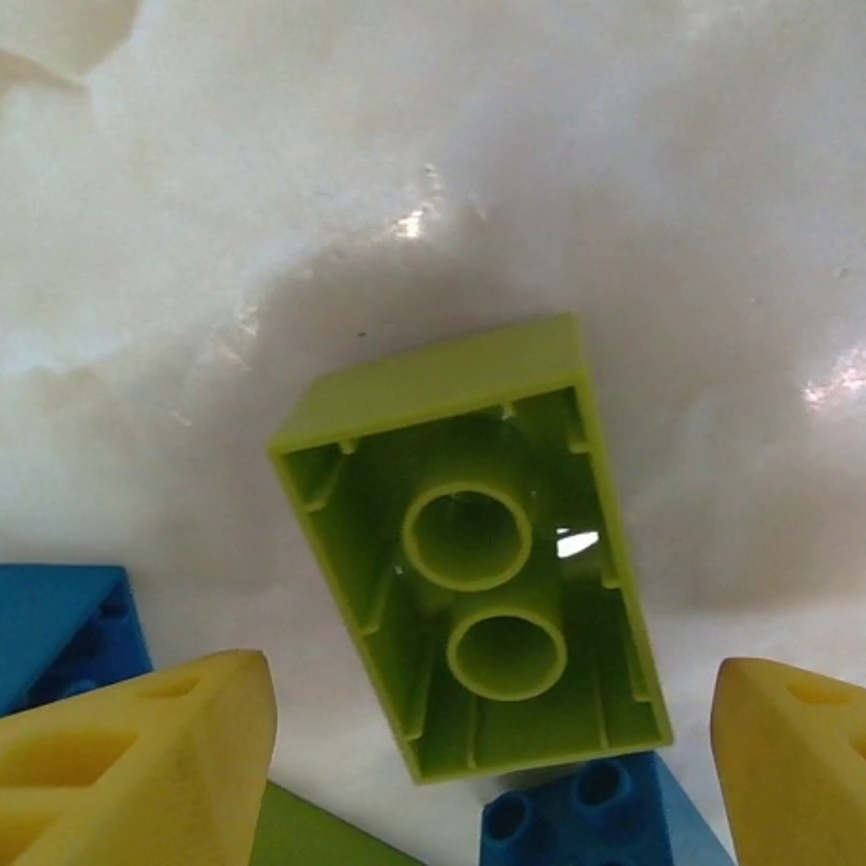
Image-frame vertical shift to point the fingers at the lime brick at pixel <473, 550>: up
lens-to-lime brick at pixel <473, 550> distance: 8.2 centimeters
